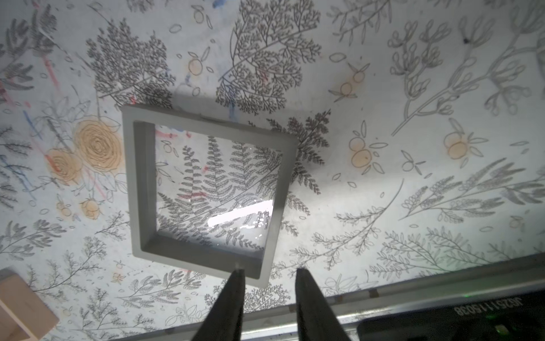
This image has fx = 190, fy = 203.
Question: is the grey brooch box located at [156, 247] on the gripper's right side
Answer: No

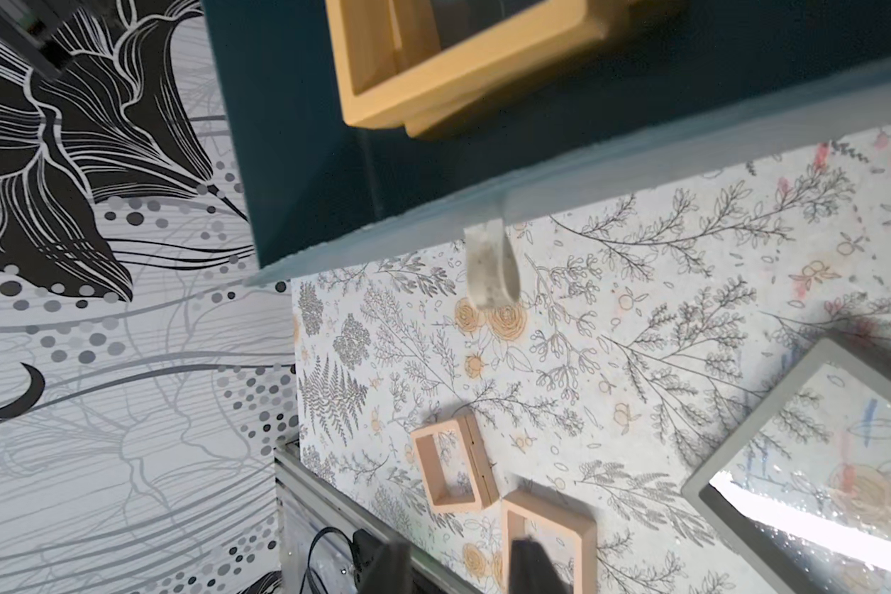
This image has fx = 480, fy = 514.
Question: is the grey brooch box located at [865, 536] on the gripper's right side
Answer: Yes

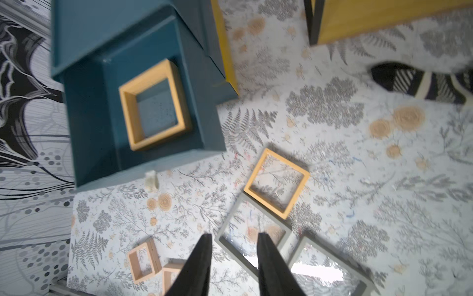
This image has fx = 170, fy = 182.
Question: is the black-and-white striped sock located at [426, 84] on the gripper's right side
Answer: Yes

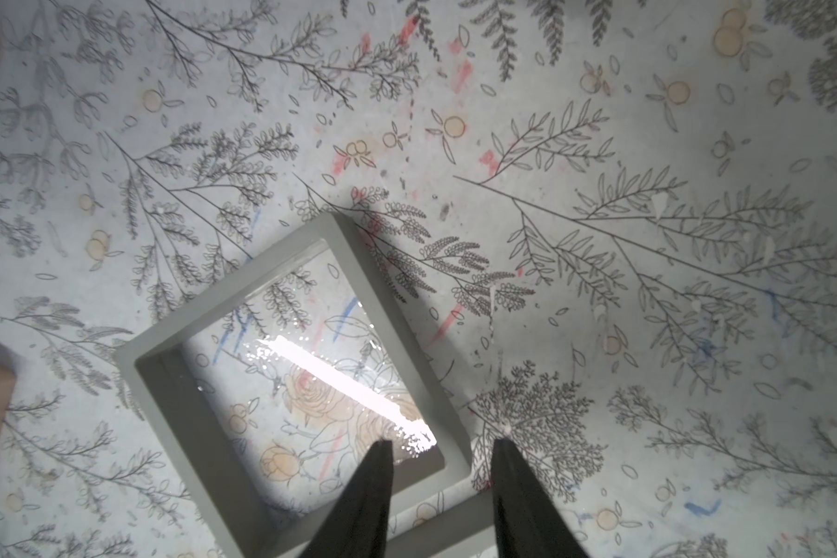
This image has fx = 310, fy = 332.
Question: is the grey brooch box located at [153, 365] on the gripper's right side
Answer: No

